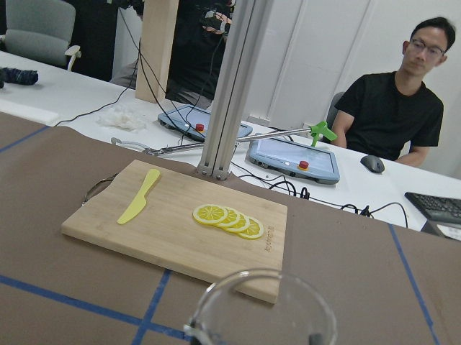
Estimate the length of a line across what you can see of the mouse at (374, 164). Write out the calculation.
Real size ≈ 8.7 cm
Edges: (365, 156), (382, 171)
Size in the image = √((382 − 365)² + (171 − 156)²) = 23 px
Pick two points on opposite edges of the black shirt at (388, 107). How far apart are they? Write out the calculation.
Real size ≈ 38.8 cm
Edges: (379, 74), (401, 148)
Size in the image = √((401 − 379)² + (148 − 74)²) = 77 px
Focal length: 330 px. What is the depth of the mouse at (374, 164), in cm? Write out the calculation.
Depth = focal length × real size / size in the image = 330 × 8.7 / 23 = 124.8 cm
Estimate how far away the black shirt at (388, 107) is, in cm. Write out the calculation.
Depth = focal length × real size / size in the image = 330 × 38.8 / 77 = 166.3 cm
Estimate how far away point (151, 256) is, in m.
0.475
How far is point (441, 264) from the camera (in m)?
0.643
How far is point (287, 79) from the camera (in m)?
2.478
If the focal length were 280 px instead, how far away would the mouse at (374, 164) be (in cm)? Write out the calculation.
Depth = focal length × real size / size in the image = 280 × 8.7 / 23 = 105.9 cm
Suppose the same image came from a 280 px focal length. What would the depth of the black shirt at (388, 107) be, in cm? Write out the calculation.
Depth = focal length × real size / size in the image = 280 × 38.8 / 77 = 141.1 cm
